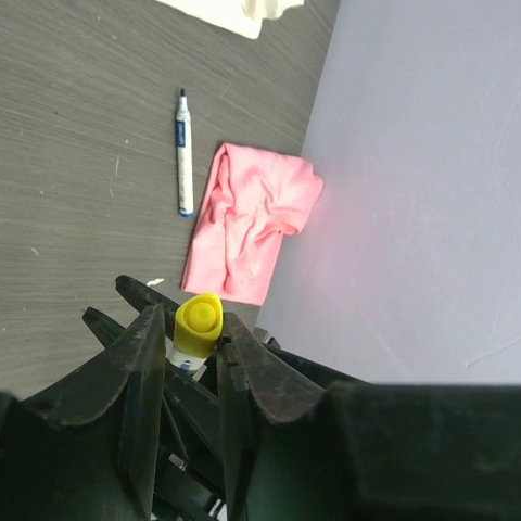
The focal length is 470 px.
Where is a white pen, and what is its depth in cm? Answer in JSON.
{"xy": [185, 140], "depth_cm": 49.8}
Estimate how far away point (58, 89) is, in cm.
37.7
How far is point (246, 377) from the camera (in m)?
0.091
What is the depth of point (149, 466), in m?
0.122
